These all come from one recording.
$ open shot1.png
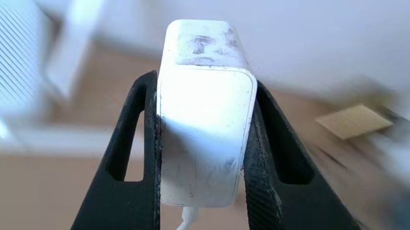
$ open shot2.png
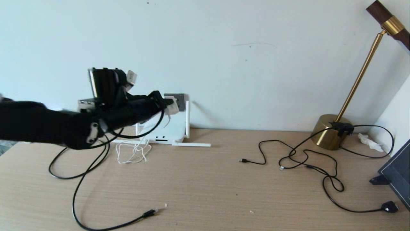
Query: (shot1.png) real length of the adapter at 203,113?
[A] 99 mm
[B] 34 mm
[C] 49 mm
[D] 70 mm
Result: [D] 70 mm
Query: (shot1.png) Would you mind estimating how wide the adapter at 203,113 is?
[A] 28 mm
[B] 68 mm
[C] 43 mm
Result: [A] 28 mm
